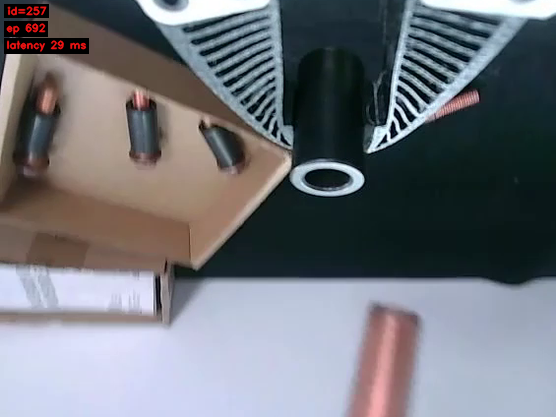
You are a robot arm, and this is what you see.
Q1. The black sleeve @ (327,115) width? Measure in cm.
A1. About 2.0 cm across.

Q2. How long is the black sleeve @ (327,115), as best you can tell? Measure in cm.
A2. Roughly 4.2 cm at its longest.

